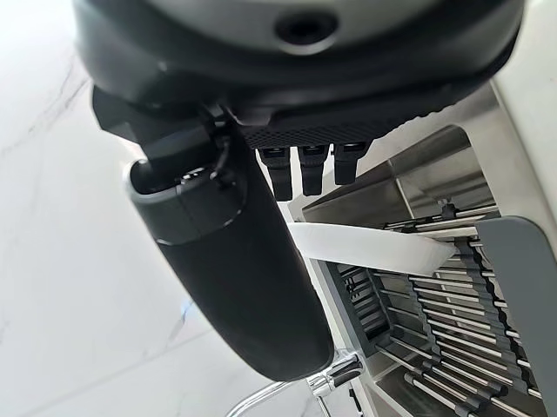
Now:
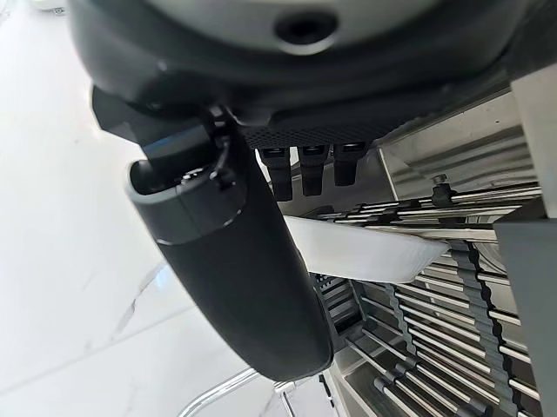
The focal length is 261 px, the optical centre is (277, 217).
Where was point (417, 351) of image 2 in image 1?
[441, 350]
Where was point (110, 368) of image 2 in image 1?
[162, 375]
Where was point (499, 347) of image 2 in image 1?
[506, 332]
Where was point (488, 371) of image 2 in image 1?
[500, 355]
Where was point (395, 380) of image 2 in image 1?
[423, 373]
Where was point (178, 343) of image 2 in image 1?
[221, 353]
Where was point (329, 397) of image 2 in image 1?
[360, 412]
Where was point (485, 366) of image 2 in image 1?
[496, 351]
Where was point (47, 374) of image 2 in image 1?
[107, 380]
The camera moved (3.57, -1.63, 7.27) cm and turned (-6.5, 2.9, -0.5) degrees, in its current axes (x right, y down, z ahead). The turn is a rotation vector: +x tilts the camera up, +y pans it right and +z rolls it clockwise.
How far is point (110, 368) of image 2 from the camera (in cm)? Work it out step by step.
Match in image 1: (162, 375)
Lens distortion: small
Without the rotation = (162, 375) rotated by (6.5, -2.9, 0.5) degrees = (152, 339)
Disparity in x = 152 - 110 = 42 px
Pixels from centre = 152 - 277 = -125 px
Depth = (focal length * move right - pixels from centre * move ahead) / disparity = (261 * 3.57 - (-125) * 7.27) / 42 = (931.77 - (-908.75)) / 42 = 1840.52 / 42 = 43.8 cm
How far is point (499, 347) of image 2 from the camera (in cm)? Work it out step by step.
Match in image 1: (506, 332)
Lens distortion: small
Without the rotation = (506, 332) rotated by (6.5, -2.9, 0.5) degrees = (474, 296)
Disparity in y = 296 - 347 = -51 px
Pixels from centre = 296 - 217 = 79 px
Depth = (focal length * move down - pixels from centre * move ahead) / disparity = (261 * (-1.63) - 79 * 7.27) / (-51) = (-425.43 - 574.33) / (-51) = -999.76 / (-51) = 19.6 cm
